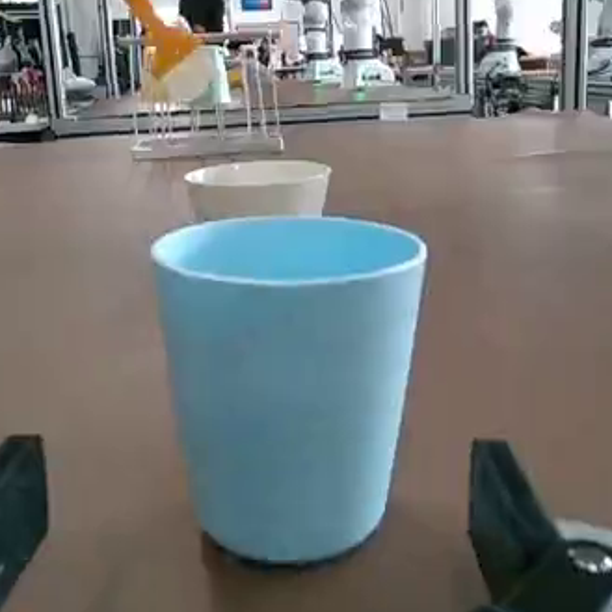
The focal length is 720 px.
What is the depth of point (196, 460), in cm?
20.2
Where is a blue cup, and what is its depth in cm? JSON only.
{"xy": [287, 313], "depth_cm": 17.2}
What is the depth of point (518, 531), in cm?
10.6
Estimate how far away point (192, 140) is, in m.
1.17
